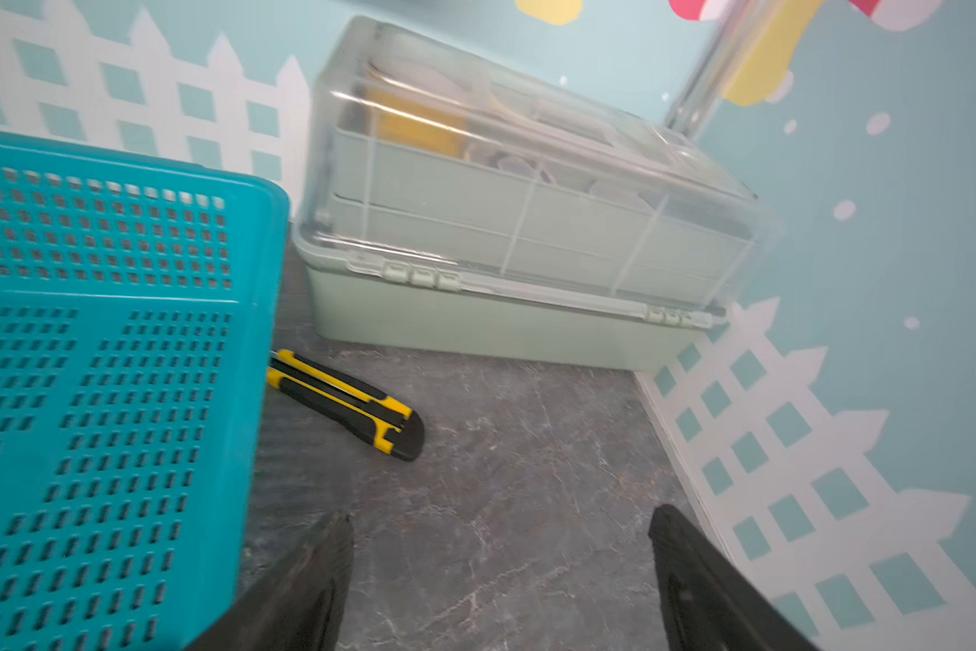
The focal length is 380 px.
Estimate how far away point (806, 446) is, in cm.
33.7
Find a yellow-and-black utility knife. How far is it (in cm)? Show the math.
Pixel: (348, 402)
Edges: (336, 420), (360, 380)
Apparent span = √((360 − 336)² + (420 − 380)²) = 47 px
True span ≈ 3.6 cm
Distance from the camera = focal length × true span ÷ apparent span = 380 × 3.6 ÷ 47 = 29.1 cm
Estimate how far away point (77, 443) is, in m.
0.241
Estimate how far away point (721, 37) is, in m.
0.433
